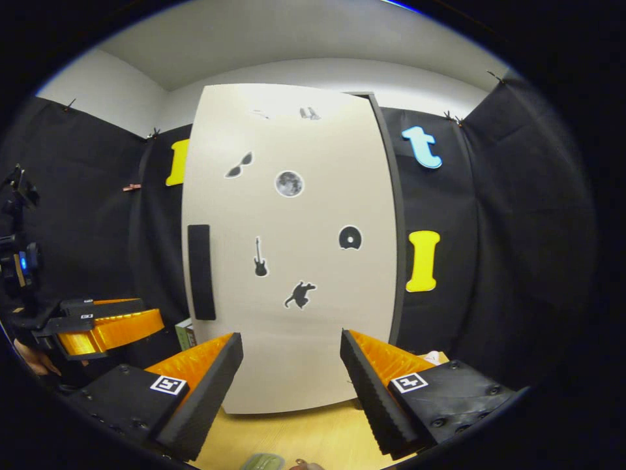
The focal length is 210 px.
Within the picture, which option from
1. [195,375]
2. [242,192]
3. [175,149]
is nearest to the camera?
[195,375]

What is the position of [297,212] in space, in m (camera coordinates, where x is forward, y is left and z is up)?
(0.360, 0.026, 0.044)

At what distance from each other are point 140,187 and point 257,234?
45.52 inches

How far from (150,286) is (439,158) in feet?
5.63

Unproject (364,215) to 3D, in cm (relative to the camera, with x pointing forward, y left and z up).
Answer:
(38.7, -9.9, 4.3)

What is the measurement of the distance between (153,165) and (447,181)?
165.3cm

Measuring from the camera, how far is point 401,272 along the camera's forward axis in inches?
14.88

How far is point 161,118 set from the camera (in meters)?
1.26

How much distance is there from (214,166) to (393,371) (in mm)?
402

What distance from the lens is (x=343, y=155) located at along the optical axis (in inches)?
15.00

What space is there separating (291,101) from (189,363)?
1.643 feet

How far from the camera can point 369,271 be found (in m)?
0.38

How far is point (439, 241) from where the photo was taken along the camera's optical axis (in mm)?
854

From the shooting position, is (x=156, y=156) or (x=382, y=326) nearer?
(x=382, y=326)

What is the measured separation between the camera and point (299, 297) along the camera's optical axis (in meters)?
0.36

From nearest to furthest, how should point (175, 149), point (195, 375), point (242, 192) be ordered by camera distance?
1. point (195, 375)
2. point (242, 192)
3. point (175, 149)

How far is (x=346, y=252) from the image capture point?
37.6cm

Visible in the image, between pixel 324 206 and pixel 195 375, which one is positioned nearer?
pixel 195 375

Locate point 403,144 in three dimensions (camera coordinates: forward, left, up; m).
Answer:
(0.902, -0.475, 0.515)

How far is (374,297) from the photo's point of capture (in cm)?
38.0

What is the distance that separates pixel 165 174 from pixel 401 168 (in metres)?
1.24

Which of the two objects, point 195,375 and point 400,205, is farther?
point 400,205

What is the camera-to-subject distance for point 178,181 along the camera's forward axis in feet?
2.99
